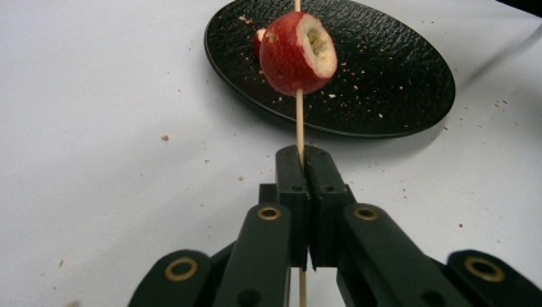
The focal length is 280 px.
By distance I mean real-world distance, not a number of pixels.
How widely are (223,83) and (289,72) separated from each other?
5.60 inches

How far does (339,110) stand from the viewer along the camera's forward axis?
0.648 ft

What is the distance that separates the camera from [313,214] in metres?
0.078

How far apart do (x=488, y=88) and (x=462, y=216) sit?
0.562 feet

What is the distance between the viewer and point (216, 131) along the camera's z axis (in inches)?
7.34

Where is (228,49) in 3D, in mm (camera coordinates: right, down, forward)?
(-33, -82, 218)

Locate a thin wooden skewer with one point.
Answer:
[298,120]

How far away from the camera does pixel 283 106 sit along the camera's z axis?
18.2 centimetres

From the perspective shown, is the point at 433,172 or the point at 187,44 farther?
the point at 187,44

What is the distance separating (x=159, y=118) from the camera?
187 mm

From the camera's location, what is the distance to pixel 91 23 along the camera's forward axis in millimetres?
247

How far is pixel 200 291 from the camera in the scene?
0.168 feet

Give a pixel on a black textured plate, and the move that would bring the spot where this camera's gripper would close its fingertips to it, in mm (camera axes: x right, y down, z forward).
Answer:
[389, 77], offset (92, -72, 124)

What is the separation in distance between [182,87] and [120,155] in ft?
0.236

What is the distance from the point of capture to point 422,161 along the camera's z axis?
0.634ft

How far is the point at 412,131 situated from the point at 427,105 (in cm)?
4.3

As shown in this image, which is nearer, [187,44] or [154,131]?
[154,131]

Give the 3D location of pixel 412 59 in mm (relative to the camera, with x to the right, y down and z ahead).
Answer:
(130, -86, 252)

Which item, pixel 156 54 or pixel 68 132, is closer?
pixel 68 132
